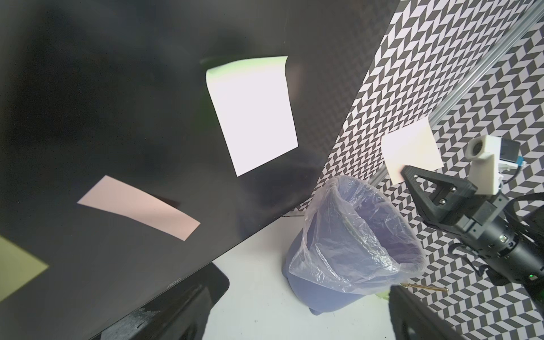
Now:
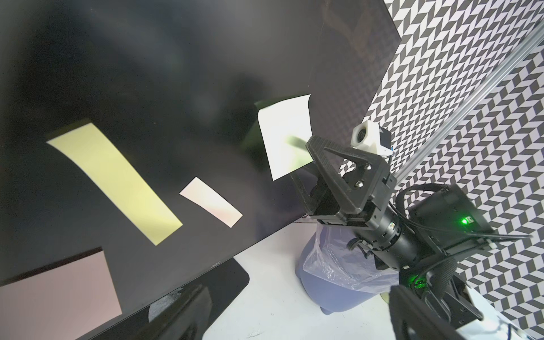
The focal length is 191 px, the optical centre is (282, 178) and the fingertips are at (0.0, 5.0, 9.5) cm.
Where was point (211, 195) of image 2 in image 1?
[139, 198]
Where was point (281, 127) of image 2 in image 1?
[246, 102]
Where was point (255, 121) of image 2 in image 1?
[203, 89]
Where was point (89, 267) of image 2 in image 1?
out of view
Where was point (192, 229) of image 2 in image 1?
[118, 249]
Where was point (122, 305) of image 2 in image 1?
out of view
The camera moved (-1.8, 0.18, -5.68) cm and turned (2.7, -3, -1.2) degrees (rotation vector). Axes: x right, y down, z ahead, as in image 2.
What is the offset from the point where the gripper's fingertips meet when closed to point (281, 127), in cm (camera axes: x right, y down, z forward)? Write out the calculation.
In image 1: (246, 102)
Lens distortion: small
Without the rotation = (246, 102) rotated by (-2.7, 3, 1.2) degrees = (258, 112)
Disparity in x = 258 - 281 = -23 px
Pixels from centre = 258 - 282 = -24 px
Depth = (focal length * move right - pixels from centre * move ahead) / disparity = (191 * (-1.8) - (-24) * (-5.68)) / (-23) = (-343.8 - 136.32) / (-23) = -480.12 / (-23) = 20.9 cm
Right of the camera: about -0.1 cm
Down from the camera: about -5.2 cm
From the fingertips = (right, down, depth) - fingertips = (-0.1, -5.2, 20.9) - (0.0, 5.0, 9.5) = (-0.1, -10.2, 11.4) cm
Would the fingertips close on that exact spot? no
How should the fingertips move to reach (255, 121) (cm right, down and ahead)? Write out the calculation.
In image 1: (203, 89)
Lens distortion: small
Without the rotation = (203, 89) rotated by (-2.7, 3, 1.2) degrees = (218, 100)
Disparity in x = 218 - 255 = -37 px
Pixels from centre = 218 - 282 = -64 px
Depth = (focal length * move right - pixels from centre * move ahead) / disparity = (191 * (-1.8) - (-64) * (-5.68)) / (-37) = (-343.8 - 363.52) / (-37) = -707.32 / (-37) = 19.1 cm
Right of the camera: about -2.8 cm
Down from the camera: about -5.3 cm
From the fingertips = (right, down, depth) - fingertips = (-2.8, -5.3, 19.1) - (0.0, 5.0, 9.5) = (-2.8, -10.3, 9.6) cm
Would the fingertips close on that exact spot? no
